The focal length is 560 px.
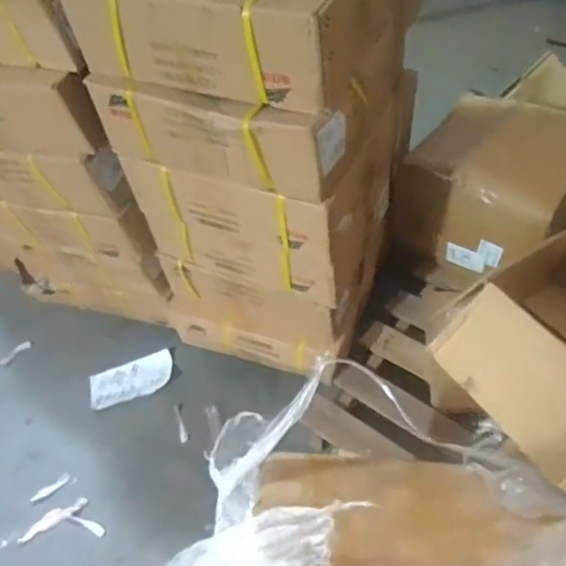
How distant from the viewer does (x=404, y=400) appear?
137.1cm

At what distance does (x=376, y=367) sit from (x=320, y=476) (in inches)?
32.47

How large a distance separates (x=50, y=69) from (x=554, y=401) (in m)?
0.99

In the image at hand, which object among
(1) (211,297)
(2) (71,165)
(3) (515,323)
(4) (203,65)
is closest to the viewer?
(3) (515,323)

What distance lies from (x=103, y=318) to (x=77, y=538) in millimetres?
578

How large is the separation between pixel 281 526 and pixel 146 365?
1144mm

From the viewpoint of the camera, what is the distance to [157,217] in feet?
4.01

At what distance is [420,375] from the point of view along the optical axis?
1.40m

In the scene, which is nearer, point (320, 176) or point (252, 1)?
point (252, 1)

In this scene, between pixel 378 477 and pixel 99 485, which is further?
pixel 99 485

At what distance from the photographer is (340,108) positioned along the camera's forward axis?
34.45 inches

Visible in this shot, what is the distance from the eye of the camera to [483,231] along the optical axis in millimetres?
1387

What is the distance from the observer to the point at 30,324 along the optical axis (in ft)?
5.62

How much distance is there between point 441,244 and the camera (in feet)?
4.78

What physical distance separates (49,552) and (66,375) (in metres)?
0.48

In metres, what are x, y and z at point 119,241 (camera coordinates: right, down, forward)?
(-0.384, -0.098, 1.348)

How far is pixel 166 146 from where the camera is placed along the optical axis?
3.255ft

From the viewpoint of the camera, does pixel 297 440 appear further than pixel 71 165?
Yes

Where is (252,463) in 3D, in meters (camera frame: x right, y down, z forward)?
(-0.035, 0.210, 0.673)

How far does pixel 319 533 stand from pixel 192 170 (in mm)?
691

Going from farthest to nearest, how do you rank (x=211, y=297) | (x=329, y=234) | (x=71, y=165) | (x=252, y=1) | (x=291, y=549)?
(x=211, y=297), (x=71, y=165), (x=329, y=234), (x=252, y=1), (x=291, y=549)

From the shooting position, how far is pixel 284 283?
3.878 ft

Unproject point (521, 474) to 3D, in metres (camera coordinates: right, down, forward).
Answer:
(0.274, 0.218, 0.643)
